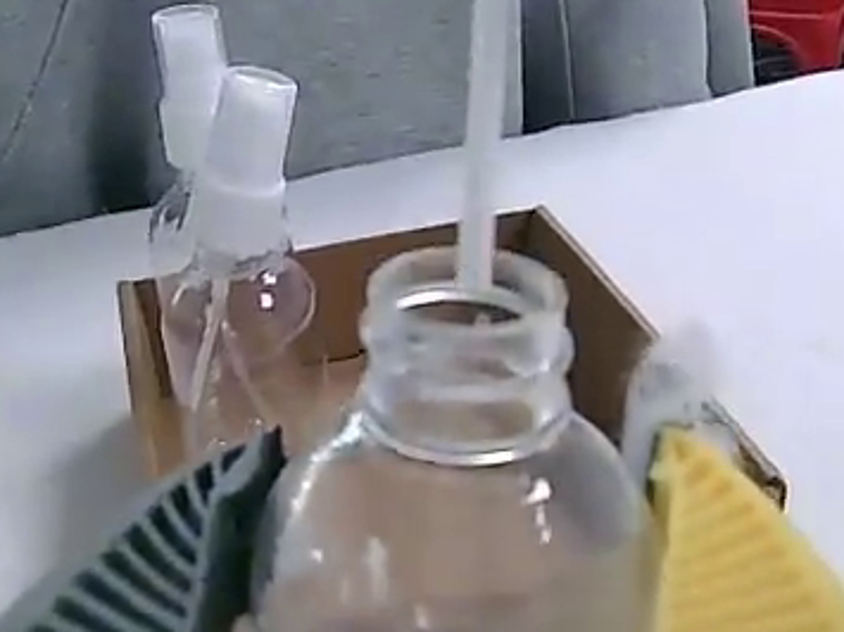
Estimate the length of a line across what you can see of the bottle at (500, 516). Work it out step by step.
Physical size ≈ 4.0 cm
Edge pixels: (265, 516), (650, 516)
Size in the image = 650 - 265 = 385 px
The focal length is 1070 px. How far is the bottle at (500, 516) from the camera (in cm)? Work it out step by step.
Distance = focal length · physical size / size in the image = 1070 · 4.0 / 385 = 11.1 cm
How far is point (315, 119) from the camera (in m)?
0.520
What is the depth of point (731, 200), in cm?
46.8
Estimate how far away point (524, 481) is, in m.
0.110
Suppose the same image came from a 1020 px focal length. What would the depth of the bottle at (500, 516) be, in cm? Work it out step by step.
Distance = focal length · physical size / size in the image = 1020 · 4.0 / 385 = 10.6 cm
